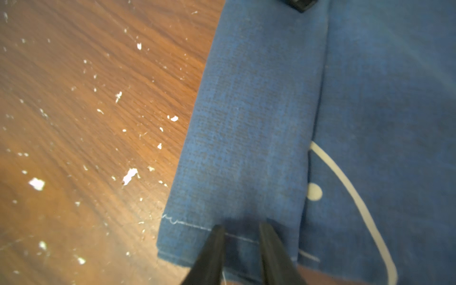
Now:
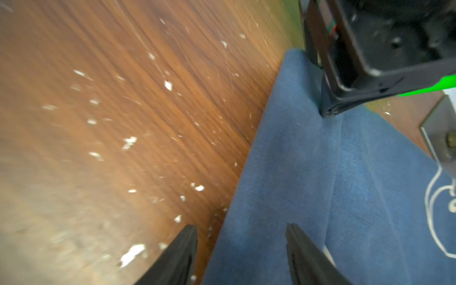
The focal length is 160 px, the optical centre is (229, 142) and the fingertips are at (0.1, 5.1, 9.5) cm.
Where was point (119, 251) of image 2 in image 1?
[121, 174]
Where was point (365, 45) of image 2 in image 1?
out of view
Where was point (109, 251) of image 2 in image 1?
[114, 174]
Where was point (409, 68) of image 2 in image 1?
out of view
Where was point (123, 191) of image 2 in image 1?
[118, 131]
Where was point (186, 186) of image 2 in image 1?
[162, 119]
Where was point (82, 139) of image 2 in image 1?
[92, 102]
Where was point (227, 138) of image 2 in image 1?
[193, 70]
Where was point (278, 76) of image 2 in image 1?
out of view
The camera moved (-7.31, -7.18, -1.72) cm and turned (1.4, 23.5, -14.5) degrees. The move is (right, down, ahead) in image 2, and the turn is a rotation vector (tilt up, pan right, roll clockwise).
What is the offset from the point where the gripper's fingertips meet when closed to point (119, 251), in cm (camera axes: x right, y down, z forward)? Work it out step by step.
Match in image 1: (121, 174)
Lens distortion: small
Without the rotation = (121, 174) rotated by (-1.4, -23.5, 14.5) degrees = (-33, 142)
Shift in x = -33 - 119 = -152 px
Pixels from centre = -33 - 229 = -262 px
Depth = (focal length × move right - pixels from centre × move ahead) / shift = (160 × (-7.31) - (-262) × (-1.72)) / (-152) = (-1169.6 - 450.64) / (-152) = -1620.24 / (-152) = 10.7 cm
Right of the camera ≈ -7.5 cm
Down from the camera ≈ 6.8 cm
Offset = (right, down, depth) - fingertips = (-7.5, 6.8, 10.7) - (0.1, 5.1, 9.5) = (-7.6, 1.7, 1.2) cm
Between the fingers? no
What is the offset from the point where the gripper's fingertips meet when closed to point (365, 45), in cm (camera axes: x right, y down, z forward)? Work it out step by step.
Match in image 1: out of view, so can't triangulate
Depth by eye ≈ 8.2 cm
Right of the camera ≈ 7.0 cm
Down from the camera ≈ -4.7 cm
Offset = (right, down, depth) - fingertips = (7.0, -4.7, 8.2) - (0.1, 5.1, 9.5) = (6.9, -9.8, -1.3) cm
Between the fingers? no
